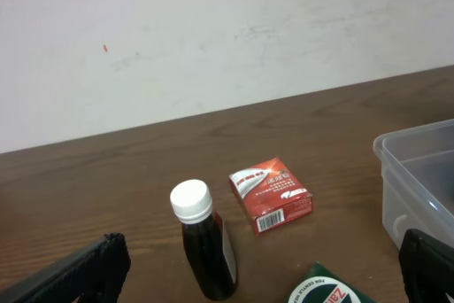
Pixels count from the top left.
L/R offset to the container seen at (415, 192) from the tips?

It comes to 11.7 centimetres right.

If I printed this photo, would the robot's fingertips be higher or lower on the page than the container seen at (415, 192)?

In the photo, the robot's fingertips appear lower than the container seen at (415, 192).

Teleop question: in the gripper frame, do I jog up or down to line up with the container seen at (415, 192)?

The gripper should go down.

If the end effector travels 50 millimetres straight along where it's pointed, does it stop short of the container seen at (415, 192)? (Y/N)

Y

